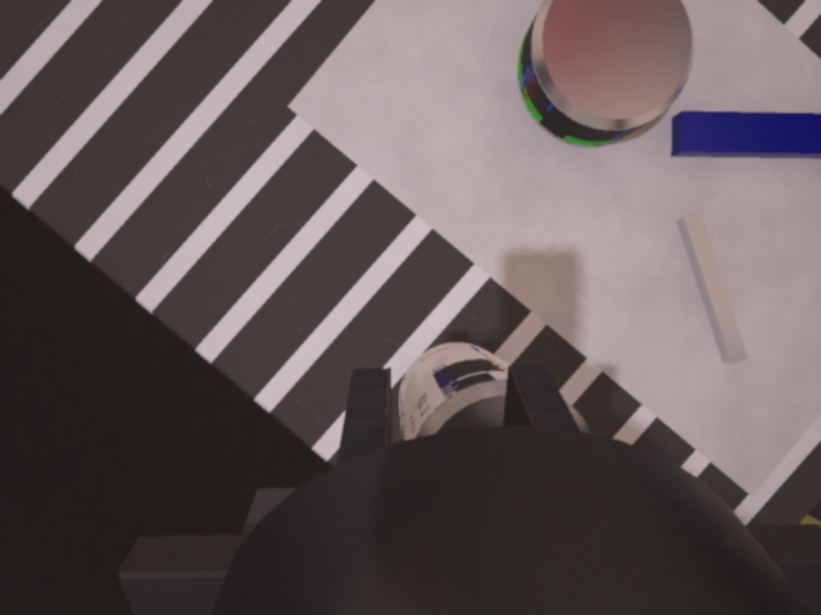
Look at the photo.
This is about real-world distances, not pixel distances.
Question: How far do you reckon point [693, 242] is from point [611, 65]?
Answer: Around 10.9 cm

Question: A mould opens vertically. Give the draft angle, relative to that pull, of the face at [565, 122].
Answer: Around 1 degree

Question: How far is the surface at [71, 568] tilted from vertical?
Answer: Around 0 degrees

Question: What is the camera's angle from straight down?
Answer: Around 3 degrees

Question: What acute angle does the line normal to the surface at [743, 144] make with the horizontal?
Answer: Around 90 degrees

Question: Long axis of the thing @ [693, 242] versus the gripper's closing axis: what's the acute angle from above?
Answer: Around 71 degrees

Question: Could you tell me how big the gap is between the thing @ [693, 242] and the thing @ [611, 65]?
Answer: Around 5.7 cm

